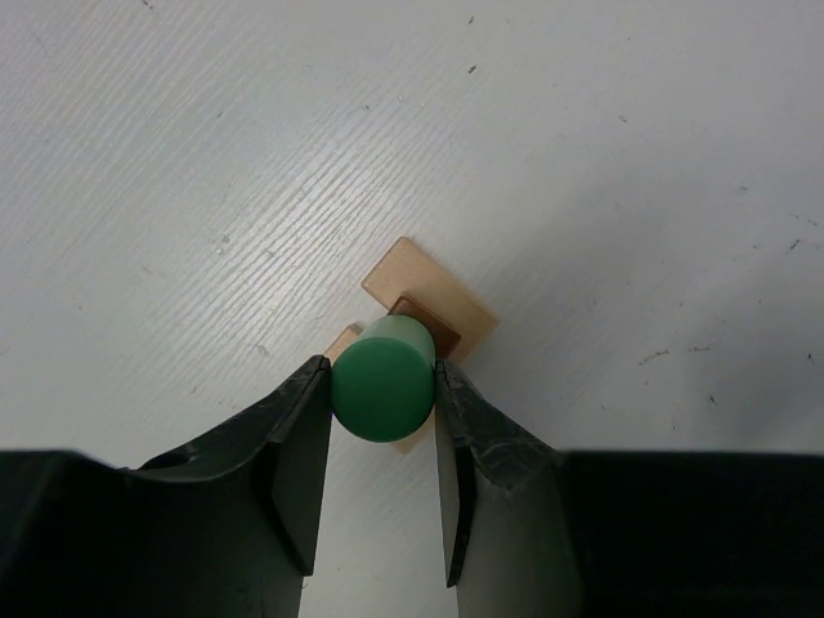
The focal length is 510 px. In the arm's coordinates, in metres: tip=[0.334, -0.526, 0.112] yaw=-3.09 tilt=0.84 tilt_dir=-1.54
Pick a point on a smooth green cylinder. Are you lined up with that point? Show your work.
Smooth green cylinder: at (383, 374)
Spot straight below the gripper: (384, 370)
Error right in the image ≈ 0.000 m
Error up in the image ≈ 0.000 m
Image right, in the arm's axes = (cos(yaw), sin(yaw)) = (cos(-3.09), sin(-3.09)) = (-0.999, -0.052)
Image up, in the arm's axes = (-sin(yaw), cos(yaw)) = (0.052, -0.999)
Move = error right × image right + error up × image up = 0.000 × (-0.999, -0.052) + 0.000 × (0.052, -0.999) = (0.000, 0.000) m
Goal = tip + move = (0.334, -0.526) + (0.000, 0.000) = (0.334, -0.526) m
Length of the move = √(0.000² + 0.000²) = 0.000 m
Lined up (within 0.02 m)? 0.000 < 0.02, so yes
